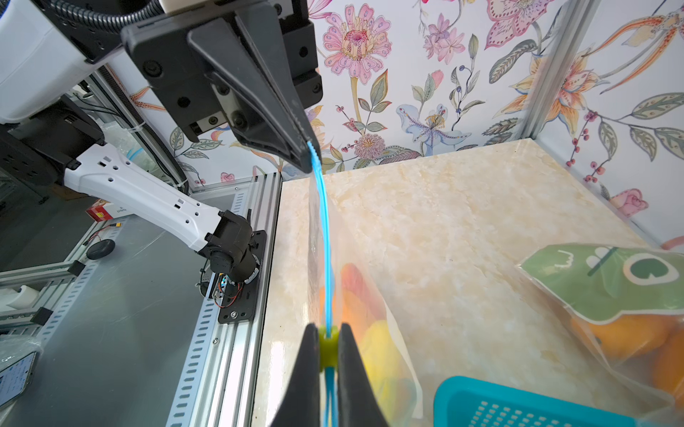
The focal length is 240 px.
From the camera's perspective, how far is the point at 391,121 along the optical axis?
25.88 inches

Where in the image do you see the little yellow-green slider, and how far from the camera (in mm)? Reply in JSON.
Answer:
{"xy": [328, 346], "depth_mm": 86}

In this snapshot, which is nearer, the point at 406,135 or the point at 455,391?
the point at 455,391

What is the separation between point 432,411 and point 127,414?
0.483 metres

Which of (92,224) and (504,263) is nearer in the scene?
(504,263)

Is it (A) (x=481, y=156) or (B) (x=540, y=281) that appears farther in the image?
(A) (x=481, y=156)

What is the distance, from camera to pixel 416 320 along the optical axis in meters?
0.404

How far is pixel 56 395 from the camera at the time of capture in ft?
1.415

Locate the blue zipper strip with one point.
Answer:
[325,241]

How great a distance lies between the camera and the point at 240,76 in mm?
108

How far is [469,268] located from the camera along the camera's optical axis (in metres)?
0.445

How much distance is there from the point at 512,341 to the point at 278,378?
1.207ft

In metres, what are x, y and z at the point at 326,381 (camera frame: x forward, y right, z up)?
(0.080, -0.003, -0.055)

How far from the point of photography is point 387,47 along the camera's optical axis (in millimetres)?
538

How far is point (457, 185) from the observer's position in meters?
0.582

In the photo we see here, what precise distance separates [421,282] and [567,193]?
1.239ft

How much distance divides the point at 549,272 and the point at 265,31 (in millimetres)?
445

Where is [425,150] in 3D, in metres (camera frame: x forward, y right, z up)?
(0.724, 0.276, 0.154)

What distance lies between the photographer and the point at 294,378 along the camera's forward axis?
0.068m
